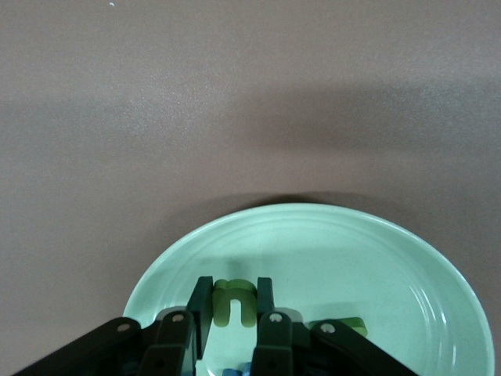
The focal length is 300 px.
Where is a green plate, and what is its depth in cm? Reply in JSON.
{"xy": [337, 262], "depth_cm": 16.8}
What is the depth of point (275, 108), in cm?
15.6
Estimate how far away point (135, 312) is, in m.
0.164
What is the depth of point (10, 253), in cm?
19.1
